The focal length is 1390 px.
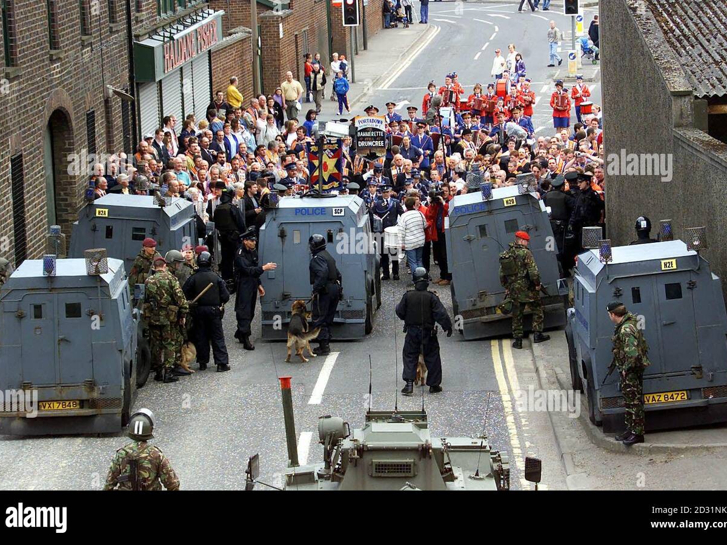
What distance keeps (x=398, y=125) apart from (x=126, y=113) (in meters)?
6.52

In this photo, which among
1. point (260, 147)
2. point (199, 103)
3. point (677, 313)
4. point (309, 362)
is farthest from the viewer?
point (199, 103)

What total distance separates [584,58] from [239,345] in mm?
37134

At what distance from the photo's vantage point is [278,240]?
65.3 ft

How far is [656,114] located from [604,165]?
4814 millimetres

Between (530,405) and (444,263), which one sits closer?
(530,405)

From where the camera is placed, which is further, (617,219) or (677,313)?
(617,219)

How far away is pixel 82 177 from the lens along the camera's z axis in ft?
86.1

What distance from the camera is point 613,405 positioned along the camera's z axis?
15.3 metres

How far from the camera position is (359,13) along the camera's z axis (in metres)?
56.0

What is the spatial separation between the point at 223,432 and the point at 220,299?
2.73 metres

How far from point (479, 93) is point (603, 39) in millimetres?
13032

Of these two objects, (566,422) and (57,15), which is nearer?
(566,422)

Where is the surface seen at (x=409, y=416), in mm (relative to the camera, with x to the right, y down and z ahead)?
(384, 1212, 11631)

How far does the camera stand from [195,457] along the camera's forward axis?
50.2 ft

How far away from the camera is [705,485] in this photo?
13.6 m

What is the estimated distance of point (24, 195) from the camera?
22741 mm

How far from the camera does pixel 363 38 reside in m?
59.4

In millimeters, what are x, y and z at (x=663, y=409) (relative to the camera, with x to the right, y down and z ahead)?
(3302, 1512, 15268)

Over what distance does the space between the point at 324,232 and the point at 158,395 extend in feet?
11.9

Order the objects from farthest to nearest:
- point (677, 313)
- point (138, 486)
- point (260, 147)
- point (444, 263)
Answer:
point (260, 147) → point (444, 263) → point (677, 313) → point (138, 486)

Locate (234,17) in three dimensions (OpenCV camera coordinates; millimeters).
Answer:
(-4174, -8222, 44767)

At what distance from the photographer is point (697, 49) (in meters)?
21.9
